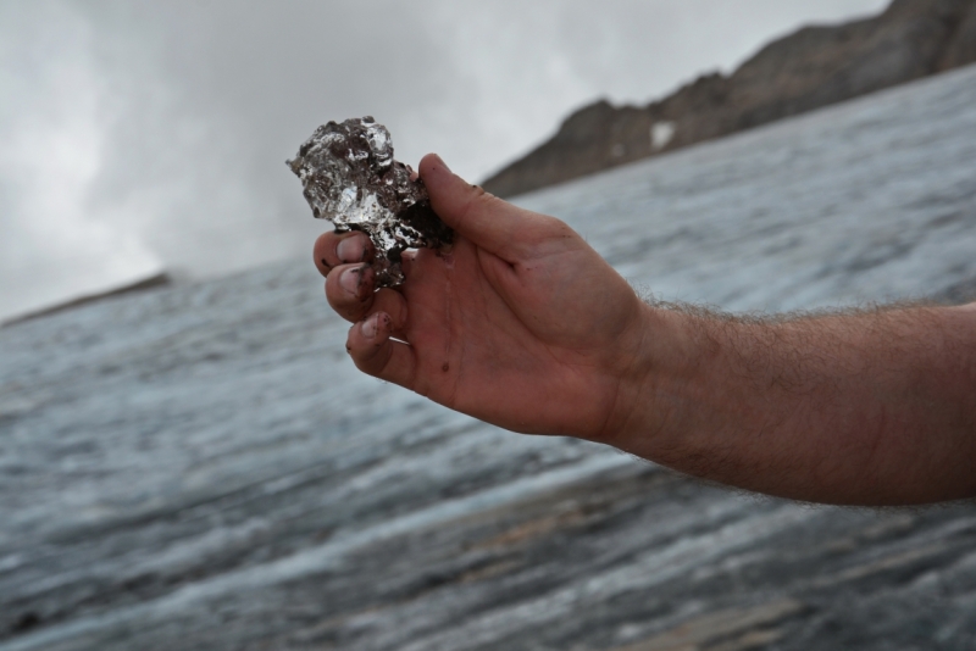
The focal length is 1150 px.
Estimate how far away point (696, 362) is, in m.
0.494
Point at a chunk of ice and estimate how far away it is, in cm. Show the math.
Pixel: (367, 192)
Edge pixels: (315, 129), (416, 248)
Size in the image = sqrt((416 - 315)**2 + (248 - 129)**2) = 156 px
Real size ~ 6.6 cm
Depth = focal length * real size / size in the image = 1150 * 6.6 / 156 = 48.7 cm
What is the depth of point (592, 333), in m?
0.472
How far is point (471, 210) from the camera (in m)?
0.472
